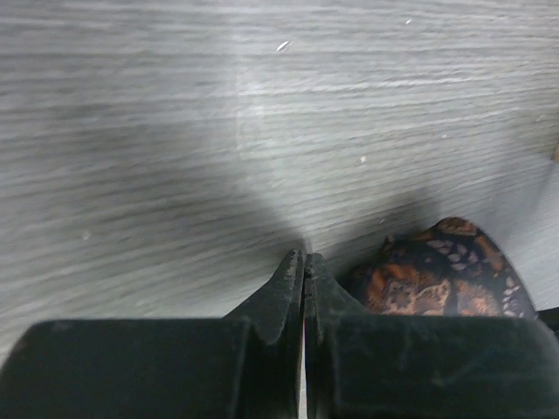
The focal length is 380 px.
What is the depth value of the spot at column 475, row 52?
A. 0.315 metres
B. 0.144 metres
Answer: B
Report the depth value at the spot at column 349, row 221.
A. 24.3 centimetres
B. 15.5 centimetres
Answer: B
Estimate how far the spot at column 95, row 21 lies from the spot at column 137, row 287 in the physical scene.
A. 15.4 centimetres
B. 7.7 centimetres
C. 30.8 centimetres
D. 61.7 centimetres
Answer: B
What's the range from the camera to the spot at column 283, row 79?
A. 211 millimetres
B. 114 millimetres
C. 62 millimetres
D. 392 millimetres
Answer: B
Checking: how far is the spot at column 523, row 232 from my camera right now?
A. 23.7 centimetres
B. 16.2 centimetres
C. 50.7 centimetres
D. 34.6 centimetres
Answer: A
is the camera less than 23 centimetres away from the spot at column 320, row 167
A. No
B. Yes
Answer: B
